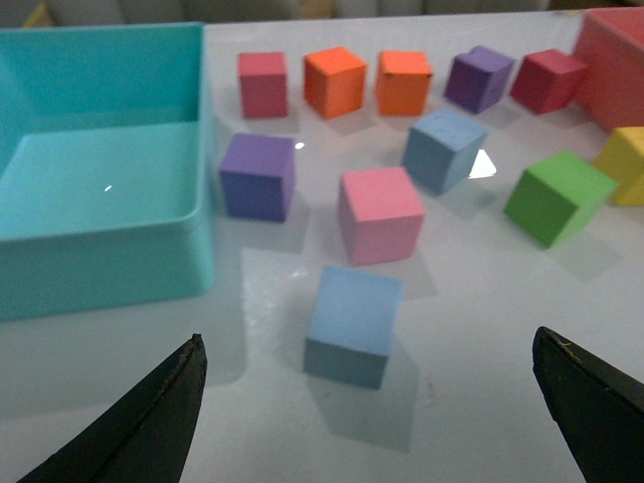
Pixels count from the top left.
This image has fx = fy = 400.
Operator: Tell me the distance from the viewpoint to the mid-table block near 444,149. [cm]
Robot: Approximately 39.5 cm.
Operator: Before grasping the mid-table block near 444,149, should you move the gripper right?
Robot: Yes.
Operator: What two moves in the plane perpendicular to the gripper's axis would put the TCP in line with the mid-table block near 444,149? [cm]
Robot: Right 11.2 cm, down 4.5 cm.
